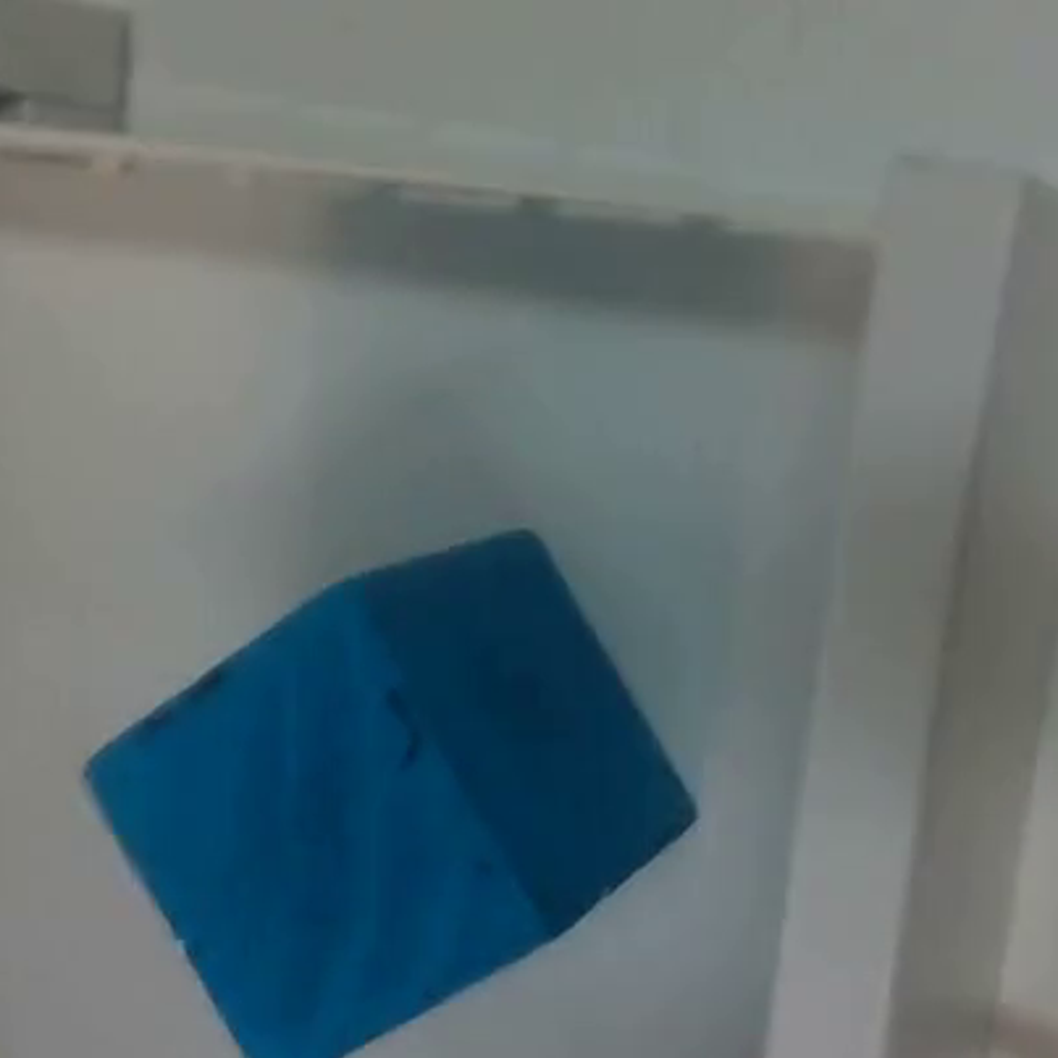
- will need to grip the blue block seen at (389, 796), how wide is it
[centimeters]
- The physical width of the blue block seen at (389, 796) comes out to 4.9 centimeters.
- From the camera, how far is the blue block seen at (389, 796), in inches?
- Along the camera's viewing axis, the blue block seen at (389, 796) is 7.6 inches out.
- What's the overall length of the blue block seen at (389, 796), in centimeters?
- Tip to tip, the blue block seen at (389, 796) measures about 7.2 centimeters.
